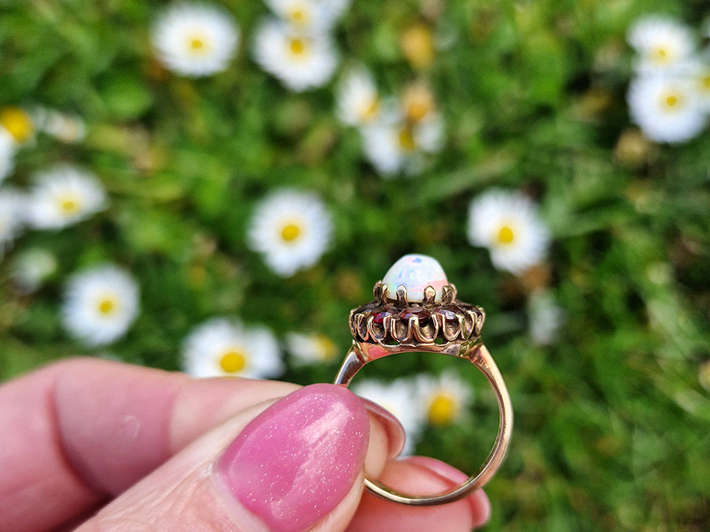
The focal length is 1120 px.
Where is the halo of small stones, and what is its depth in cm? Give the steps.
Pixel: (415, 317)
Endpoints: (349, 319), (484, 317)
Apparent size = √((484 - 349)² + (319 - 317)²) = 135 px
True size ≈ 1.6 cm
Distance = focal length × true size / apparent size = 1120 × 1.6 / 135 = 13.3 cm
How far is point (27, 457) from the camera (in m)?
0.162
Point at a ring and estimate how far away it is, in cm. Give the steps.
Pixel: (427, 329)
Endpoints: (396, 263), (474, 489)
Apparent size = √((474 - 396)² + (489 - 263)²) = 239 px
True size ≈ 2.8 cm
Distance = focal length × true size / apparent size = 1120 × 2.8 / 239 = 13.1 cm
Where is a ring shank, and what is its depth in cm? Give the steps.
Pixel: (503, 404)
Endpoints: (355, 341), (494, 473)
Apparent size = √((494 - 355)² + (473 - 341)²) = 192 px
True size ≈ 2.4 cm
Distance = focal length × true size / apparent size = 1120 × 2.4 / 192 = 14.0 cm
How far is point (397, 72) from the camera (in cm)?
21.0
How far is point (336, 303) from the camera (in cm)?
20.0
